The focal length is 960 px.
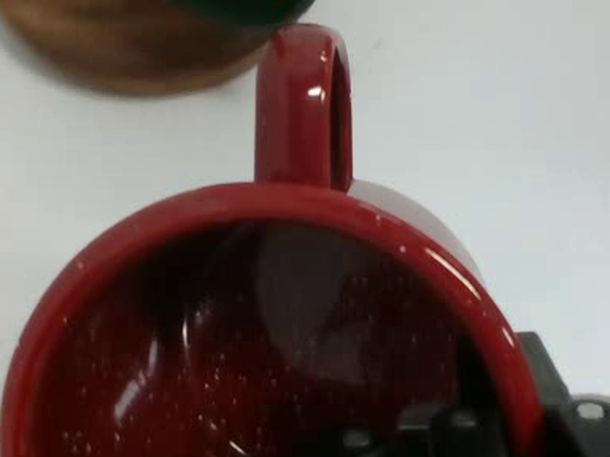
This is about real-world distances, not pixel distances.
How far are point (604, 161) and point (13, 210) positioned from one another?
0.257 meters

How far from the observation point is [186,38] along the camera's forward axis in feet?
1.411

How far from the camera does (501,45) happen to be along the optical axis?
0.452 m

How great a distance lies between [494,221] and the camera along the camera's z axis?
0.416 meters

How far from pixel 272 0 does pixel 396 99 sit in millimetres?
98

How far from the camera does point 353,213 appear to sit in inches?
6.23

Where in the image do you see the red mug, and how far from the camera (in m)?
(232,373), 0.230 m

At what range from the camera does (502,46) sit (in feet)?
1.481

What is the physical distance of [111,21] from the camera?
0.436 m

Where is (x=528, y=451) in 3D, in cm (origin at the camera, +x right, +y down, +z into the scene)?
(3.7, 3.7, 15.6)

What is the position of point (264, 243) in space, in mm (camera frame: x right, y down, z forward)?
(-9, 4, 225)

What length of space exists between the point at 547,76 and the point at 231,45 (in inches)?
5.75

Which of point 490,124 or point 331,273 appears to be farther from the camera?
point 490,124

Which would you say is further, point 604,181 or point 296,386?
point 604,181

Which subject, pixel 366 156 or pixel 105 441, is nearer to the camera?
pixel 105 441

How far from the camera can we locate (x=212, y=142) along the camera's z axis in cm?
42.0

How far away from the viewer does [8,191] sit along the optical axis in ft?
1.322

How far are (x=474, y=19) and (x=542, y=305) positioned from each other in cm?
14.3
